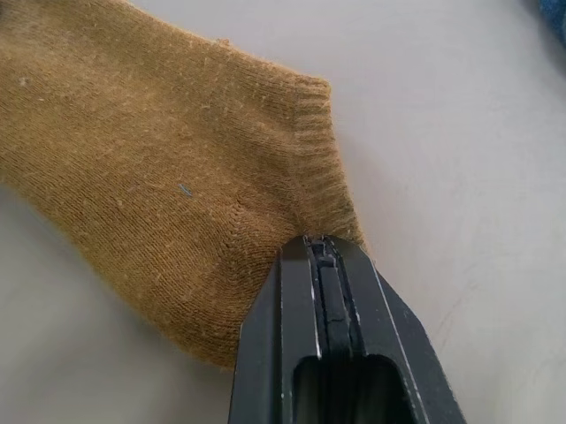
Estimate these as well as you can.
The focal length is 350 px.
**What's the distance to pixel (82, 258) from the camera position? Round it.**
Somewhere near 10 centimeters.

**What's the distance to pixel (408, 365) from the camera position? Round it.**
Pixel (408, 365) sits about 5 centimeters away.

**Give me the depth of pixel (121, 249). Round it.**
I'd estimate 9 centimeters.

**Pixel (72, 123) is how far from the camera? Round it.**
That's 10 centimeters.

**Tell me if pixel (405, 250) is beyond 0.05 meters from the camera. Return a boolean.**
true

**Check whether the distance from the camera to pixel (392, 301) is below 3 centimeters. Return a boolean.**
false

